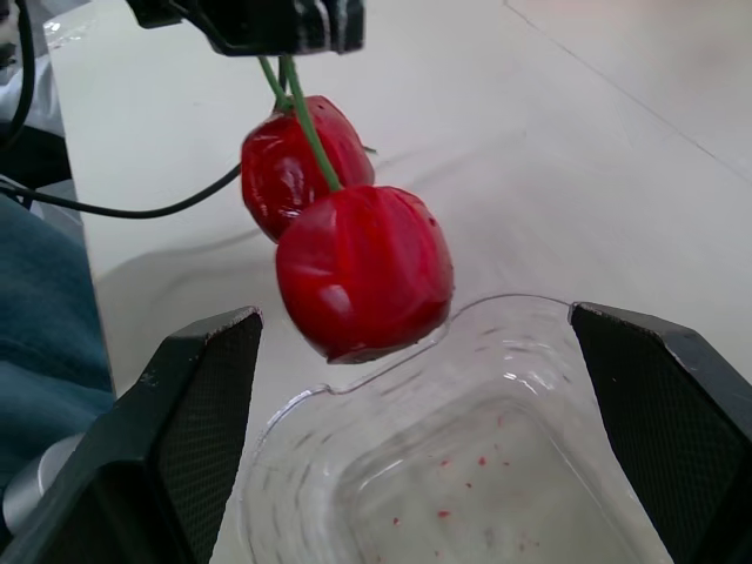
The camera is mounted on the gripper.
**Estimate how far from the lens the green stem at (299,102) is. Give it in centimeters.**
approximately 8.4 centimeters

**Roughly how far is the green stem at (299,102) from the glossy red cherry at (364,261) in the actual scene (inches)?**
approximately 1.4 inches

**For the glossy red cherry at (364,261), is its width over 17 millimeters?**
yes

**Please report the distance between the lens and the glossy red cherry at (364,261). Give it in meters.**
approximately 0.070 meters

